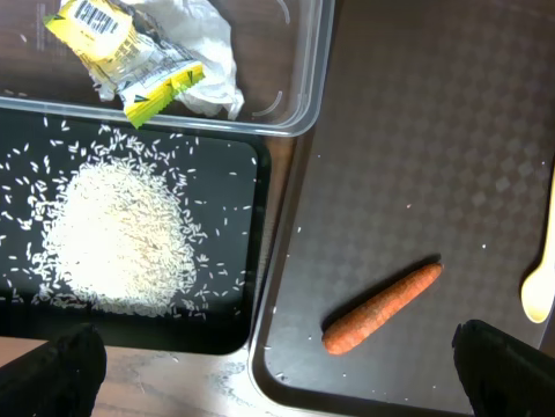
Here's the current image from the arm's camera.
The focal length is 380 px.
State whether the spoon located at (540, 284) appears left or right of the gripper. Pretty sure it's right.
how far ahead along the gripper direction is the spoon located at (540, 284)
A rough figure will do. Around 22 cm to go.
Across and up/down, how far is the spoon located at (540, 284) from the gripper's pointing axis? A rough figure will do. Shift 25 cm right and 15 cm down.
